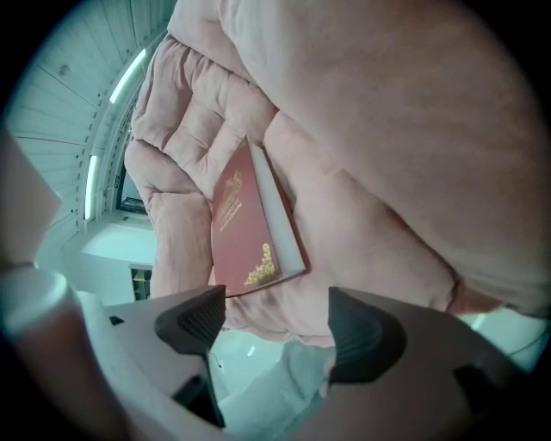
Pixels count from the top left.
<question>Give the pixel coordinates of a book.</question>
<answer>(241,226)</answer>
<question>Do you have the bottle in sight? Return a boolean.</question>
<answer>false</answer>
